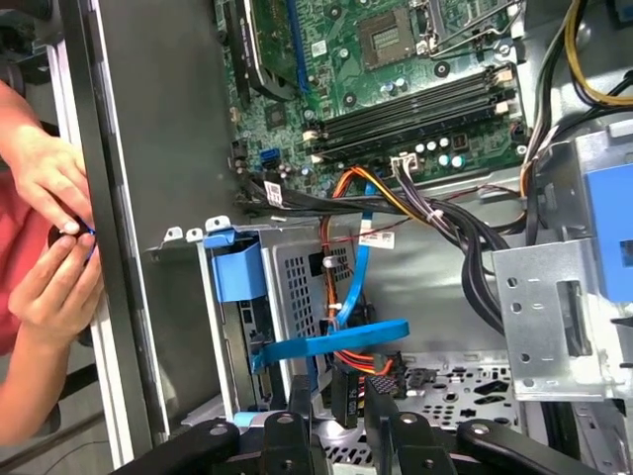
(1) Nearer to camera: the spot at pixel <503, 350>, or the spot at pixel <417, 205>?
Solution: The spot at pixel <417, 205>
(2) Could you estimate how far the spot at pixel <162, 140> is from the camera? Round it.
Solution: 29 centimetres
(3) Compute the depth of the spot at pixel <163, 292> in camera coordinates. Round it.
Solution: 26 centimetres
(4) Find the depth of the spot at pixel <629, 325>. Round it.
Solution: 14 centimetres
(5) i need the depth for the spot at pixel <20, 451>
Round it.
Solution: 112 centimetres
